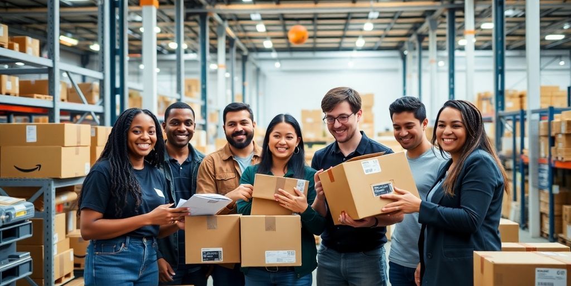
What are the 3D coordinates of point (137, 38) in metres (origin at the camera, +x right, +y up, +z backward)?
(-5.06, 3.58, -14.84)

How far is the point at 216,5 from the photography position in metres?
11.0

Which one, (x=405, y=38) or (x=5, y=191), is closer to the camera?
(x=5, y=191)

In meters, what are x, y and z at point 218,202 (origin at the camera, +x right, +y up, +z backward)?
(-0.31, -0.28, -2.02)

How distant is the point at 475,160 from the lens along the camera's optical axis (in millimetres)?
1797

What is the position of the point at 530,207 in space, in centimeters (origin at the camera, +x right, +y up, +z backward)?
(404, -106, -714)

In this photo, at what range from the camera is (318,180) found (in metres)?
2.19

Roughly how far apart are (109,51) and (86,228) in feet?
14.5

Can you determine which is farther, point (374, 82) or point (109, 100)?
point (374, 82)

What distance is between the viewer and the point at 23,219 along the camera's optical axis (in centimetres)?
267

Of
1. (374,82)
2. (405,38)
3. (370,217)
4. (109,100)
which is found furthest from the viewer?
(374,82)

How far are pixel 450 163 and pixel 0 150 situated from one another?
3633 millimetres

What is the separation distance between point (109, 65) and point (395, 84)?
1464 cm

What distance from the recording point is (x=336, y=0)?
11148mm

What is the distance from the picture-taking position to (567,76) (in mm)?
17719

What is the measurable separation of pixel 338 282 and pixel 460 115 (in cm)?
102

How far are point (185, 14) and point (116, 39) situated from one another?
205 inches

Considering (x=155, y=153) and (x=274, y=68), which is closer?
(x=155, y=153)

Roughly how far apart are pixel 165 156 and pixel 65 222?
265 cm

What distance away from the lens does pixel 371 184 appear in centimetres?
190

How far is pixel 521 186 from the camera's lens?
7699 millimetres

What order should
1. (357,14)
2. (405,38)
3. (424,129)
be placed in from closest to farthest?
(424,129) < (357,14) < (405,38)

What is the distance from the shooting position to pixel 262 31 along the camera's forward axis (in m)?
14.2
